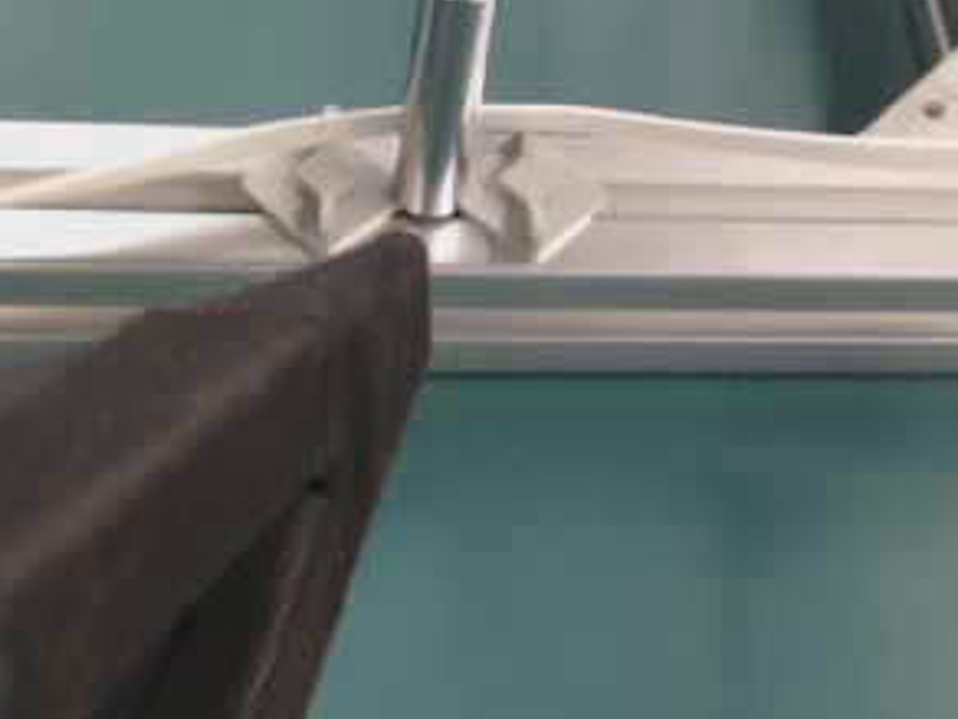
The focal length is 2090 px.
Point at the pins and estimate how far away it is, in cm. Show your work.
Location: (447, 80)
Edges: (407, 80), (485, 89)
Apparent size = √((485 - 407)² + (89 - 80)²) = 79 px
Real size ≈ 1.2 cm
Distance from the camera = focal length × real size / apparent size = 2090 × 1.2 / 79 = 31.7 cm
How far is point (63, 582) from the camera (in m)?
0.093
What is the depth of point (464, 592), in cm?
33.2
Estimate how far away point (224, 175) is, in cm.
34.4
